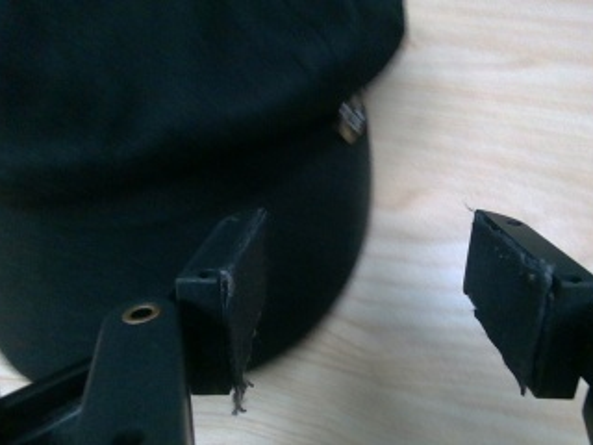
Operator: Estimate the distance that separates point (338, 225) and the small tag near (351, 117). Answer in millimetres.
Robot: Approximately 53 mm.
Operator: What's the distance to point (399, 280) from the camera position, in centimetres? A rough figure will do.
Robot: About 17 cm.
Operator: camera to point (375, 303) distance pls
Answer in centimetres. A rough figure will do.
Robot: I'd estimate 16 cm.
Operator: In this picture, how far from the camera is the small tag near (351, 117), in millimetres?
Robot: I'd estimate 187 mm.
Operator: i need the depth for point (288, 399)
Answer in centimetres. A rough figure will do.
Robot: 15 cm or so.
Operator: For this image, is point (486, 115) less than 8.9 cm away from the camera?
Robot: No.
